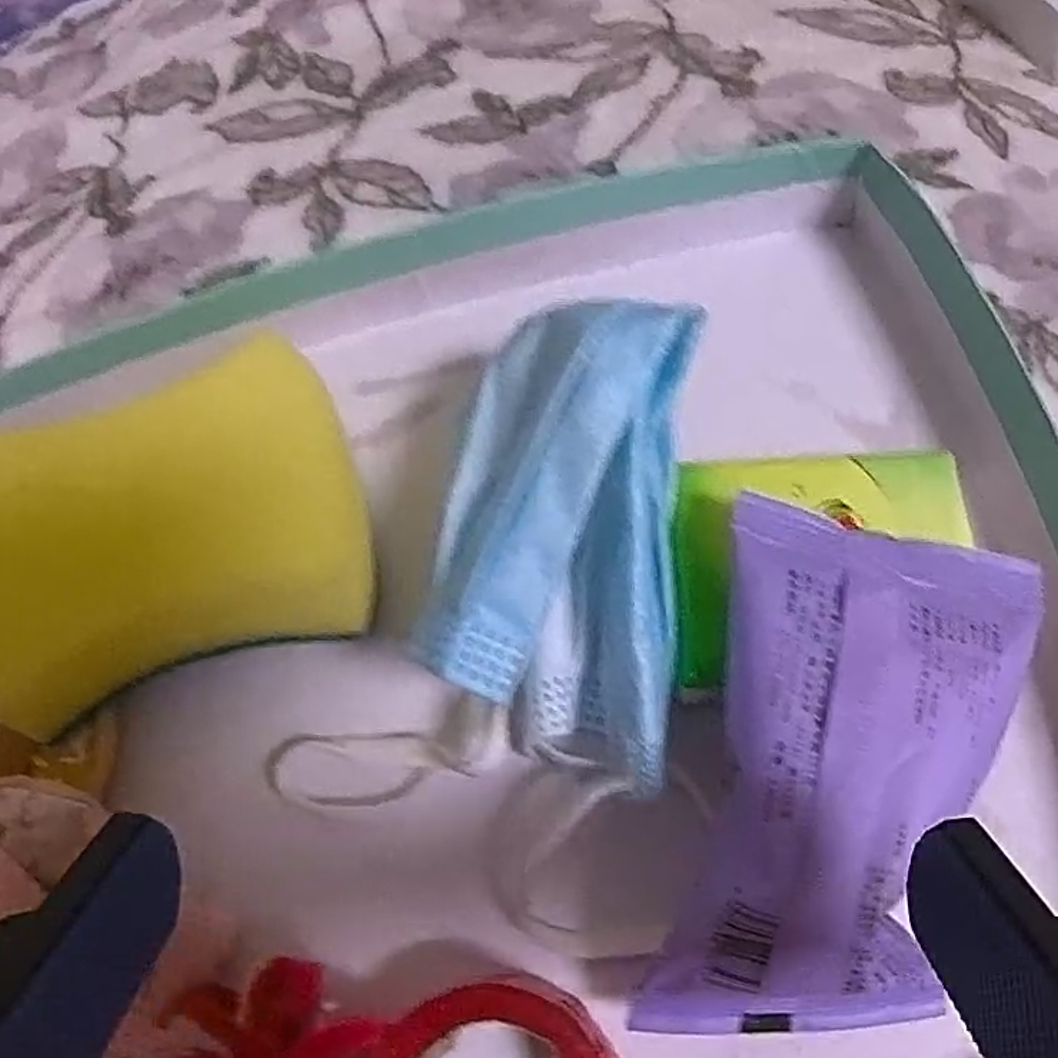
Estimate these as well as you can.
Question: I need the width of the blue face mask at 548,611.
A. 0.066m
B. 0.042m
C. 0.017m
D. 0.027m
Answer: B

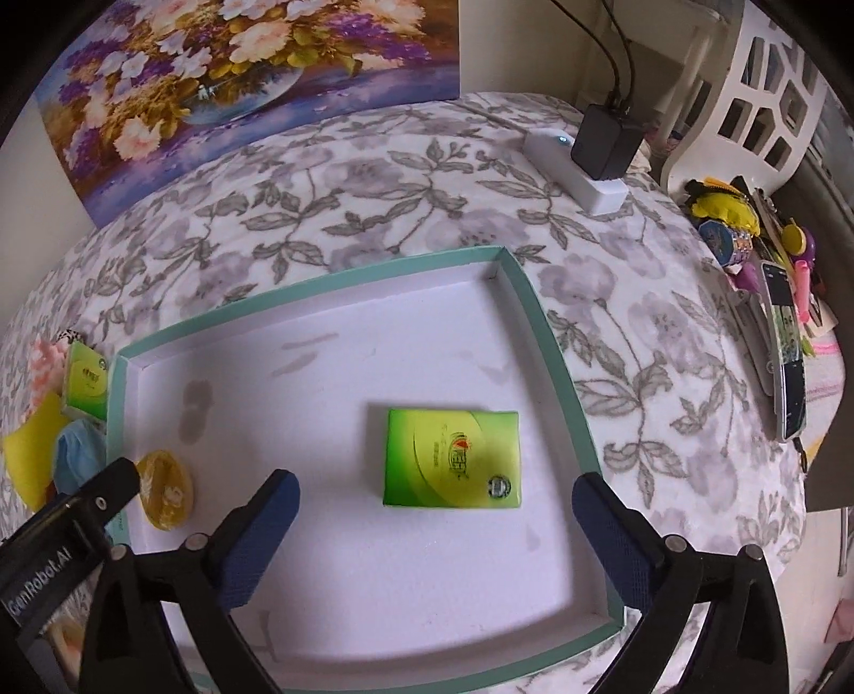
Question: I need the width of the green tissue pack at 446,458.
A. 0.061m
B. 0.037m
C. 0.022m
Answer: A

